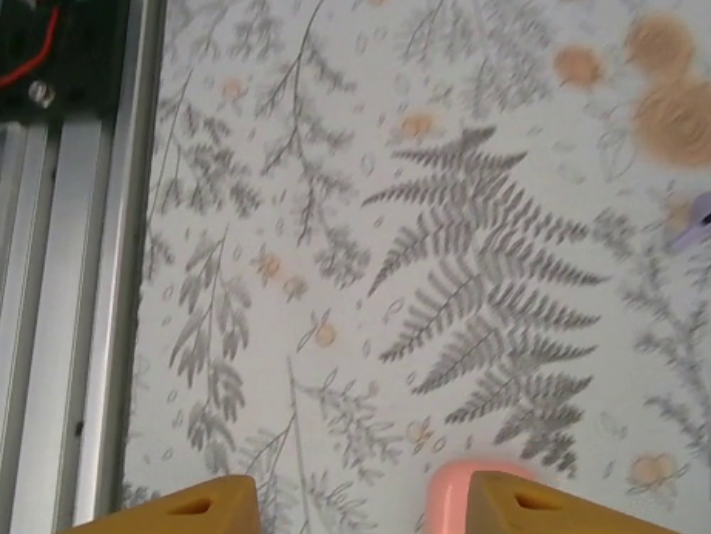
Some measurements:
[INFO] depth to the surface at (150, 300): 28 cm.
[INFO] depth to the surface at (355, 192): 29 cm.
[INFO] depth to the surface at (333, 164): 29 cm.
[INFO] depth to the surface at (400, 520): 24 cm.
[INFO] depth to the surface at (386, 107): 30 cm.
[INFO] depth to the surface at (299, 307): 27 cm.
